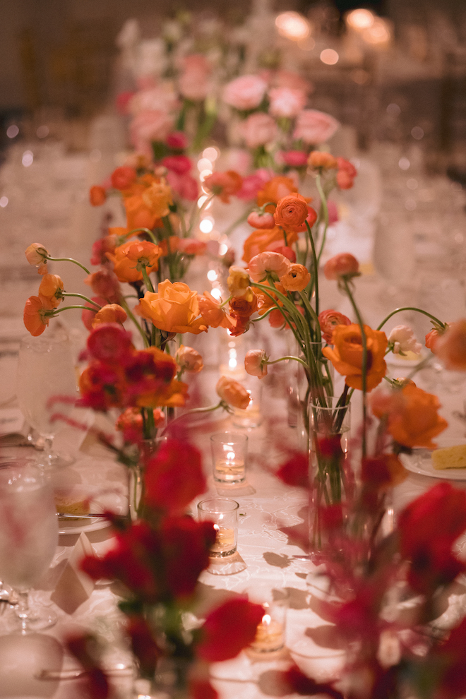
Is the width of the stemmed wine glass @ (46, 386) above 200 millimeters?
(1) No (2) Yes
(1) No
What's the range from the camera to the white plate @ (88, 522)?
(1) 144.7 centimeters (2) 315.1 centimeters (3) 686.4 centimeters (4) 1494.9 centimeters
(1) 144.7 centimeters
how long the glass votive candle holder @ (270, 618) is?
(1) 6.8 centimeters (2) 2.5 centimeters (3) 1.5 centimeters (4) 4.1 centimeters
(1) 6.8 centimeters
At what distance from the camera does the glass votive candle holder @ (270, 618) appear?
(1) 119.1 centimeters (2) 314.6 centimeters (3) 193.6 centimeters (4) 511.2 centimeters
(1) 119.1 centimeters
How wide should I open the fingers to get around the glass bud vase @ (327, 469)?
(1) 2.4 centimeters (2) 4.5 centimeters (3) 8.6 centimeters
(2) 4.5 centimeters
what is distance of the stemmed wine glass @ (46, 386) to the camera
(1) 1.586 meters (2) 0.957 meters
(1) 1.586 meters
